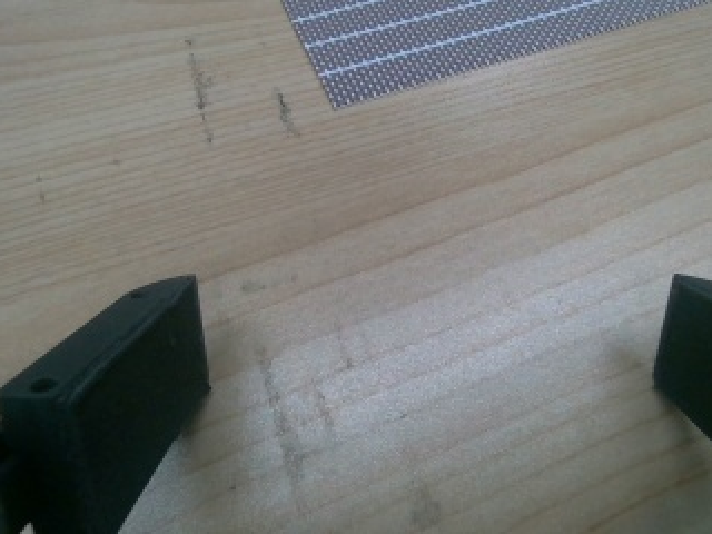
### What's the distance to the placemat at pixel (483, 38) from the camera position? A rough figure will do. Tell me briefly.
Depth: 14cm.

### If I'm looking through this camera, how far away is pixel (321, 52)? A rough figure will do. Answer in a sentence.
The depth is 14cm.

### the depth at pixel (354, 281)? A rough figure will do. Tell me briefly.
Approximately 11cm.

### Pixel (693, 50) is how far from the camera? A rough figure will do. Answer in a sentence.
It's about 14cm away.

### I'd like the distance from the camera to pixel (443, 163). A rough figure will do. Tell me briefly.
About 13cm from the camera.

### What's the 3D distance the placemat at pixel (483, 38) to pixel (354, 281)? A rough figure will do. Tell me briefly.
About 9cm, straight-line.

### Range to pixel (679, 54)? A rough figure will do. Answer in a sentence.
Its depth is about 14cm.

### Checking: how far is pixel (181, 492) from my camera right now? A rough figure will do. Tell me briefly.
Maybe 10cm.

